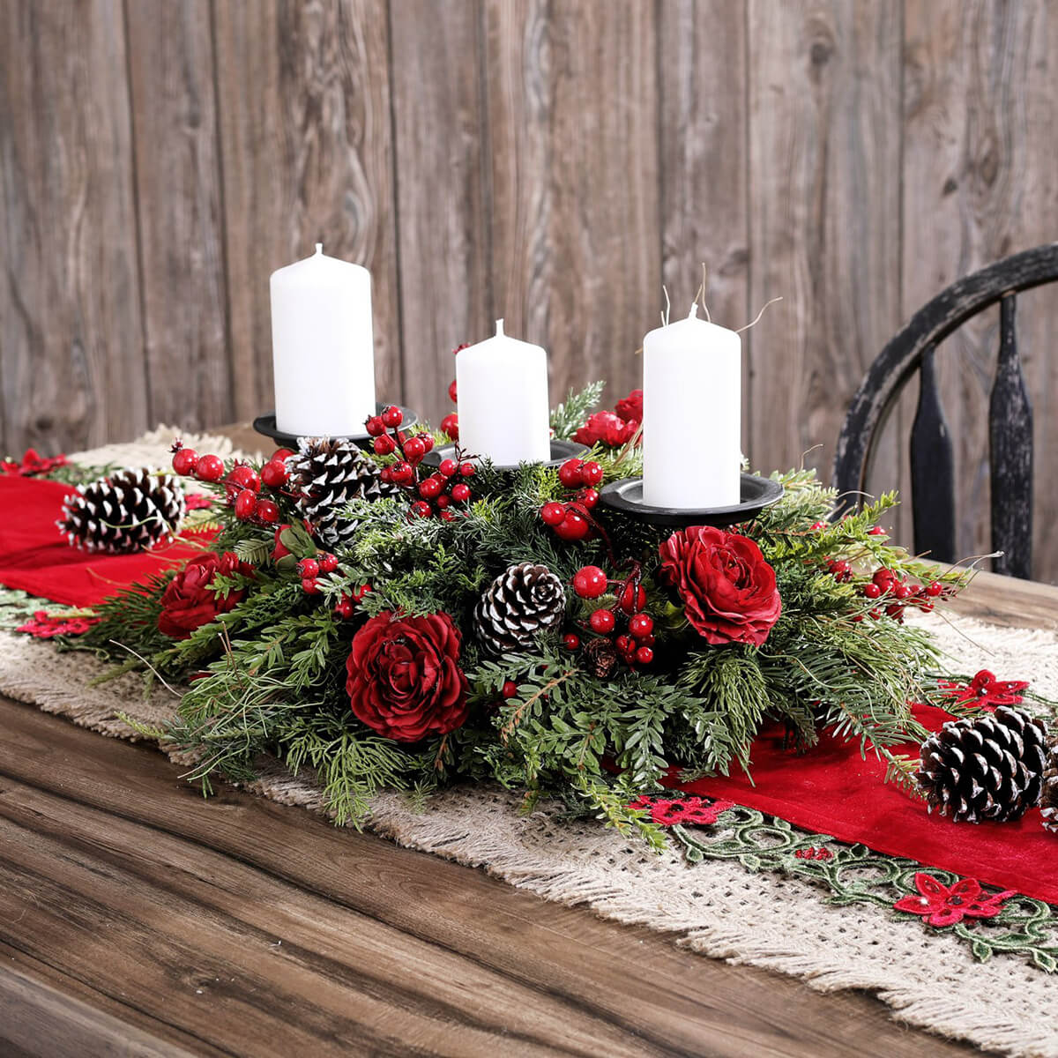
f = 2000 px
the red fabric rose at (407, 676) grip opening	0.1m
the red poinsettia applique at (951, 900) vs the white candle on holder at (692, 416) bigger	the white candle on holder
